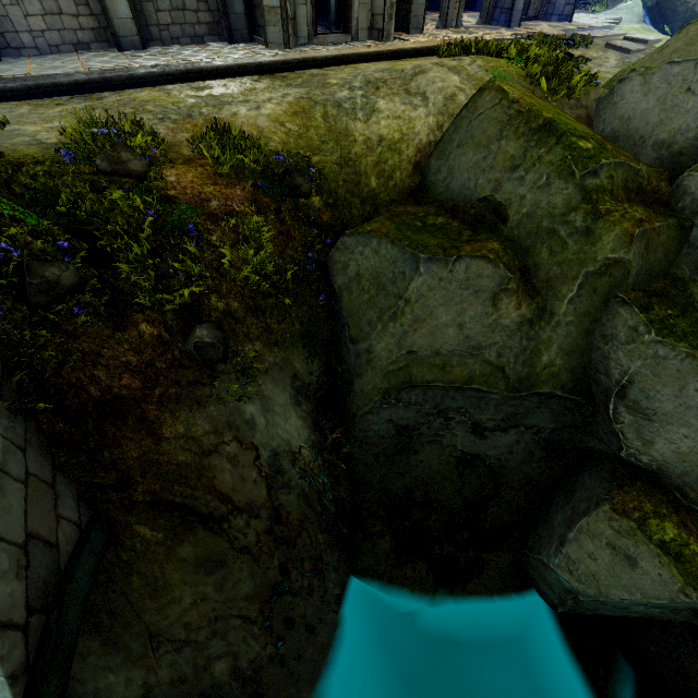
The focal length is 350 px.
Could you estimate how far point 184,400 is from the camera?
5.37 metres

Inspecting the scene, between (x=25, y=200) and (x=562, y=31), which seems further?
(x=562, y=31)

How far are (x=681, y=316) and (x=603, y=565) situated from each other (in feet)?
13.0

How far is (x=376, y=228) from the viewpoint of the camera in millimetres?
6301

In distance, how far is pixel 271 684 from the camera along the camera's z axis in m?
6.66

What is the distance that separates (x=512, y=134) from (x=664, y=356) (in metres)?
4.23

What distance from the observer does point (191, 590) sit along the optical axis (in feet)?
18.6

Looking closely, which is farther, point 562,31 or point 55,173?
point 562,31

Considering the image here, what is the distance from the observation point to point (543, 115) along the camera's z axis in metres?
5.70

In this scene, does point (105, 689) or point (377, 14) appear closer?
point (105, 689)

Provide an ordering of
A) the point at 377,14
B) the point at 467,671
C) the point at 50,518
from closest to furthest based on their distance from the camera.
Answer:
the point at 50,518 < the point at 467,671 < the point at 377,14

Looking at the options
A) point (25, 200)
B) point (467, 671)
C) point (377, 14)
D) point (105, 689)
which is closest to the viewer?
point (25, 200)

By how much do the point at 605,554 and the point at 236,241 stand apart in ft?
25.8

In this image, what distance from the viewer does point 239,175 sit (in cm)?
626

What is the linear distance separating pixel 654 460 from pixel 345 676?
756cm

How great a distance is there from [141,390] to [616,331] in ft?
23.1

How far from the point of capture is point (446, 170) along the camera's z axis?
6992 millimetres

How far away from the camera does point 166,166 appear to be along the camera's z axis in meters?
5.73

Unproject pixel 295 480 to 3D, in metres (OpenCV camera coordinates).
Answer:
(-1.02, 2.48, 6.59)

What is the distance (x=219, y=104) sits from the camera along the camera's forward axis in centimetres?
732

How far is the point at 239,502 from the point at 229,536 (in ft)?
2.01

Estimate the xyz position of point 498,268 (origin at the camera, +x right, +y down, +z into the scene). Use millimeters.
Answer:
(2368, -1266, 5512)

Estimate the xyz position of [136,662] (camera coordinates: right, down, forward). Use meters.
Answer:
(-3.39, 5.01, 5.57)
